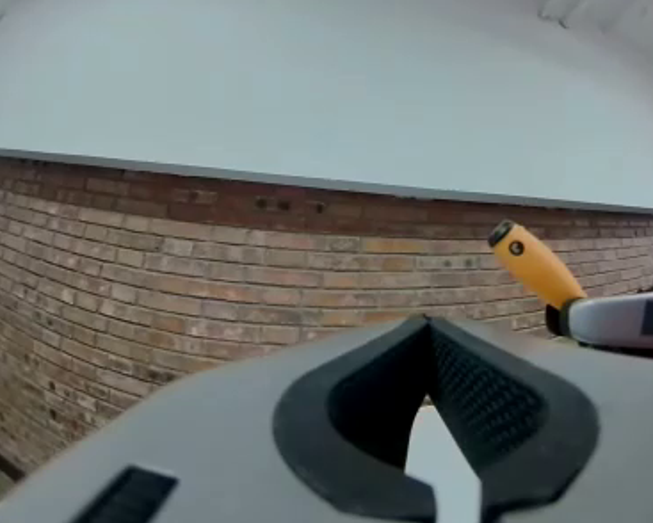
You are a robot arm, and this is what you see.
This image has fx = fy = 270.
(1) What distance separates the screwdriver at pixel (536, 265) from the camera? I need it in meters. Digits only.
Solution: 0.122
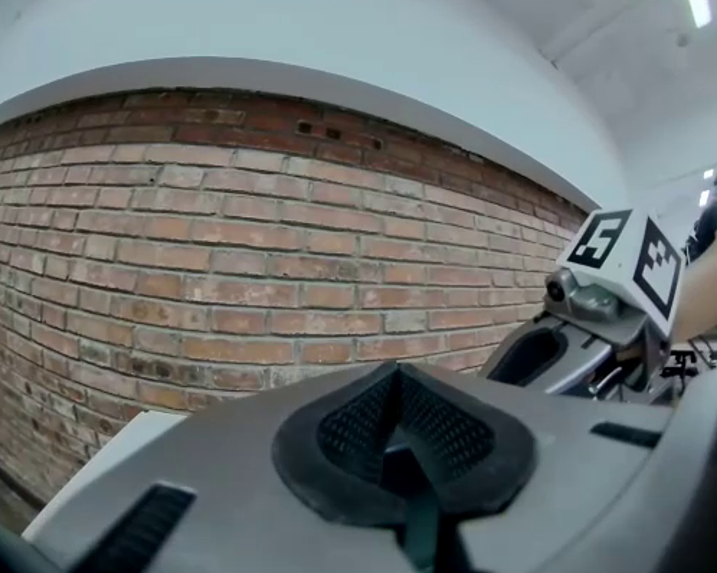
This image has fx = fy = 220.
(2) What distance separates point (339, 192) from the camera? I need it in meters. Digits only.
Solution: 0.495
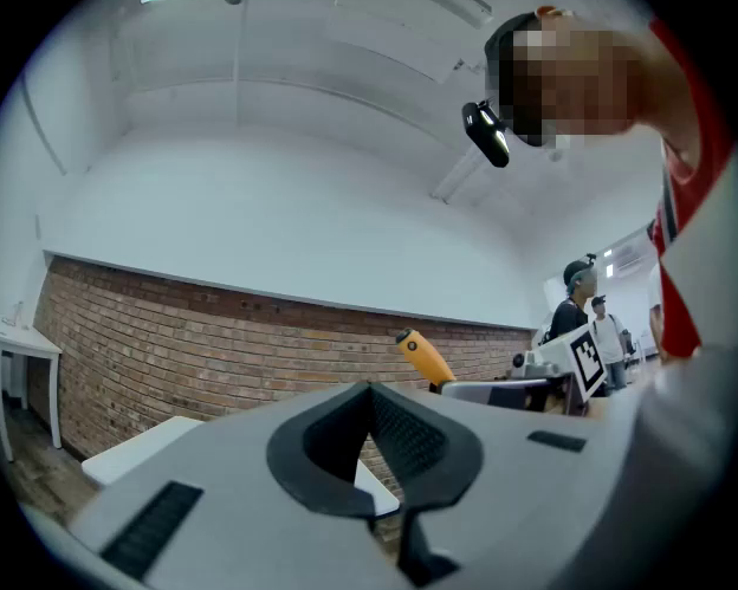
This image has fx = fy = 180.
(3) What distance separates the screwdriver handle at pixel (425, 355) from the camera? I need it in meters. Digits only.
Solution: 0.157
